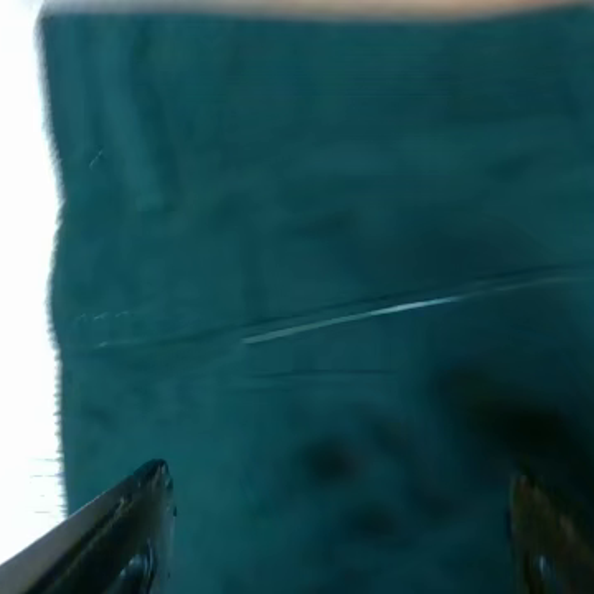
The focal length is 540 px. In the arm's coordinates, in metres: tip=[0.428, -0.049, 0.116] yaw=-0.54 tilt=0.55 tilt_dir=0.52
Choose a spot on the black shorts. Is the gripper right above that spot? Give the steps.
Black shorts: pixel (461, 248)
Where the gripper would land: (256, 390)
Error right in the image ≈ 0.079 m
Error up in the image ≈ 0.058 m
Image right, in the arm's axes = (cos(yaw), sin(yaw)) = (cos(-0.54), sin(-0.54)) = (0.858, -0.514)
Image up, in the arm's axes = (-sin(yaw), cos(yaw)) = (0.514, 0.858)
Move = error right × image right + error up × image up = 0.079 × (0.858, -0.514) + 0.058 × (0.514, 0.858) = (0.098, 0.009) m
New position = tip + move = (0.428, -0.049) + (0.098, 0.009) = (0.526, -0.040) m
Length of the move = √(0.098² + 0.009²) = 0.098 m
Lined up (within 0.02 m)? 0.098 ≥ 0.02, so no
